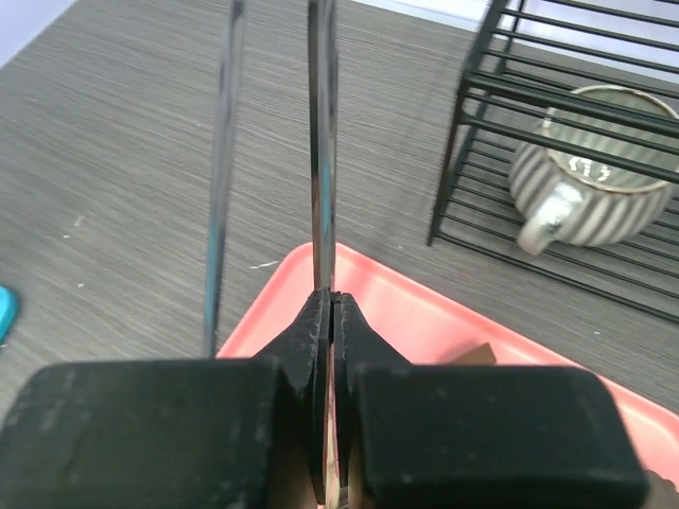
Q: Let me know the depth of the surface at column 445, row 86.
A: About 40.5 centimetres.
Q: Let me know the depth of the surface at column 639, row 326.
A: About 29.2 centimetres.
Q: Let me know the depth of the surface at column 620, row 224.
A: About 25.5 centimetres.
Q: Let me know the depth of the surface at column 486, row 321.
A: About 29.2 centimetres.
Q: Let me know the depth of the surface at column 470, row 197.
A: About 34.6 centimetres.
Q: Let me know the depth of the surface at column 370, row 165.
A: About 37.3 centimetres.
